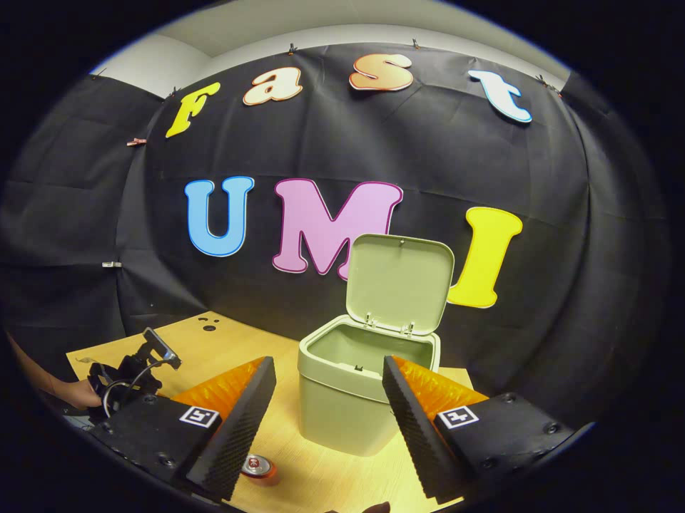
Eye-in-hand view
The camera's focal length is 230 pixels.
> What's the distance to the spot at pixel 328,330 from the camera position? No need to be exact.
40 centimeters
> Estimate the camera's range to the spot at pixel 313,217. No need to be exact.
61 centimeters
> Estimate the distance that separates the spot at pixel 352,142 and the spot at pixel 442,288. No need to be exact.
47 centimeters
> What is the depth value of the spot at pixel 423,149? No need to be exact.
50 centimeters
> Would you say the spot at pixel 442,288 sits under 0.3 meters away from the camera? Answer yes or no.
no
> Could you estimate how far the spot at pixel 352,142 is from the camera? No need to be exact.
55 centimeters
